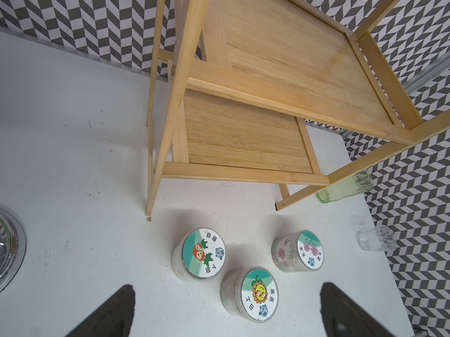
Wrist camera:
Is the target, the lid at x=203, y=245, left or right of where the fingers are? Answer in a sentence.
Relative to my fingers, the lid at x=203, y=245 is on my left.

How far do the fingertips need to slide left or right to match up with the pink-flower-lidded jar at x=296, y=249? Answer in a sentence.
For the fingers to line up with the pink-flower-lidded jar at x=296, y=249, the hand should shift 0.166 m right.

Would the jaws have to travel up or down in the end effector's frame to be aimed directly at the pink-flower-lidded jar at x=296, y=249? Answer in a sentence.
In the tool frame, the vertical direction toward the pink-flower-lidded jar at x=296, y=249 is down.

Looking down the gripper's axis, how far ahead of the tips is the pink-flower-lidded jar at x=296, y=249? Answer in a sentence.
The forward offset of the pink-flower-lidded jar at x=296, y=249 from the gripper's fingertips along the gripper's pointing direction is 0.239 m.

